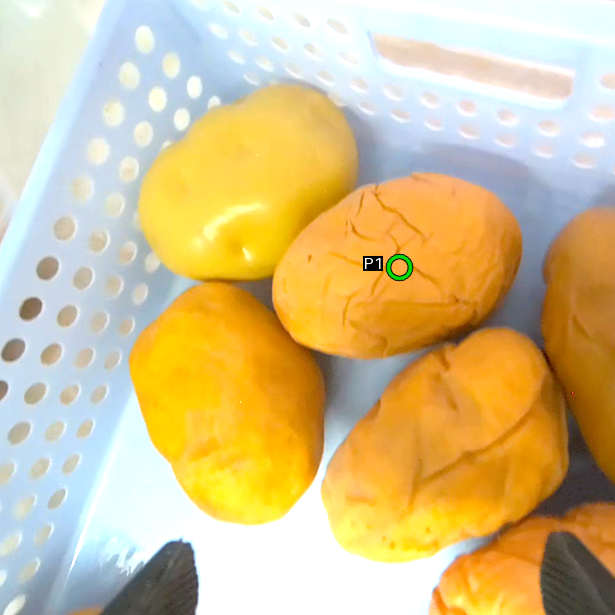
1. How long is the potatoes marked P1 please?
about 89 mm
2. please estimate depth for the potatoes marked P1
about 158 mm
